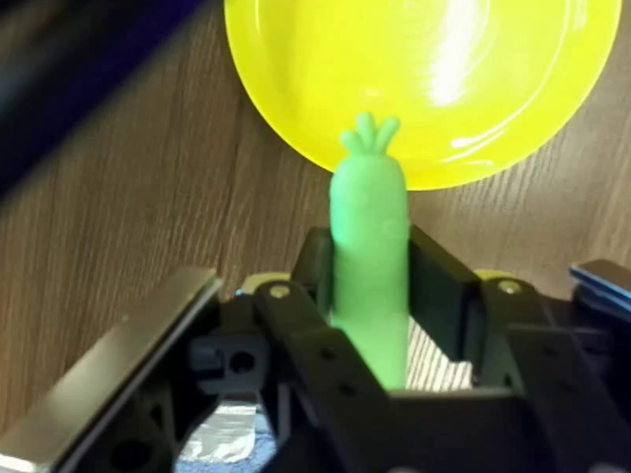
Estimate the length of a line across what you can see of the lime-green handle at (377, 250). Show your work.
Real span: about 2.0 cm
Edges: (334, 249), (407, 251)
Span in the image = sqrt((407 - 334)^2 + (251 - 249)^2) = 73 px
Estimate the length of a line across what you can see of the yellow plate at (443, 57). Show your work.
Real span: about 18.0 cm
Edges: (230, 49), (610, 49)
Span in the image = 610 - 230 = 380 px
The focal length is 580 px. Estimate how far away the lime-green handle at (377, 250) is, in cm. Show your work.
Distance = focal length * real span / span in the image = 580 * 2.0 / 73 = 15.9 cm
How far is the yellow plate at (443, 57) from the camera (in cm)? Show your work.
Distance = focal length * real span / span in the image = 580 * 18.0 / 380 = 27.5 cm
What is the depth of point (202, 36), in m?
0.305
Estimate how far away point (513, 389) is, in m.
0.095
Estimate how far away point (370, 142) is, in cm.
15.5
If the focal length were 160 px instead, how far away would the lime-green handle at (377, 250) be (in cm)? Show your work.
Distance = focal length * real span / span in the image = 160 * 2.0 / 73 = 4.4 cm
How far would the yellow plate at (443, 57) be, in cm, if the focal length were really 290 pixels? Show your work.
Distance = focal length * real span / span in the image = 290 * 18.0 / 380 = 13.7 cm
